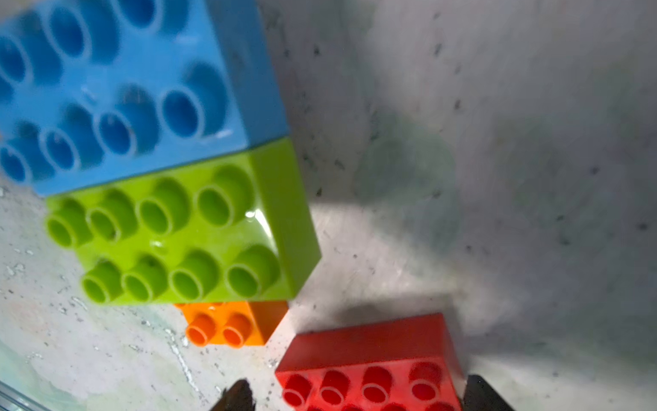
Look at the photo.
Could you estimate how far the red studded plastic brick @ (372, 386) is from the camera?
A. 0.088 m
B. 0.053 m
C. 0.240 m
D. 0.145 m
A. 0.088 m

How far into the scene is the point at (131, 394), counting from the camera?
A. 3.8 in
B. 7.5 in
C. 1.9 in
B. 7.5 in

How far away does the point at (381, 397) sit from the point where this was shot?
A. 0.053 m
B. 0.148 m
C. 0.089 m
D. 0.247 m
C. 0.089 m

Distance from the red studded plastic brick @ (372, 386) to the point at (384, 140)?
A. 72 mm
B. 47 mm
A. 72 mm

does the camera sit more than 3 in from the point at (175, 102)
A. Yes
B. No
B. No

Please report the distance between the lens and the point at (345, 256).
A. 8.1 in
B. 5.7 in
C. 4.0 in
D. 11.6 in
C. 4.0 in

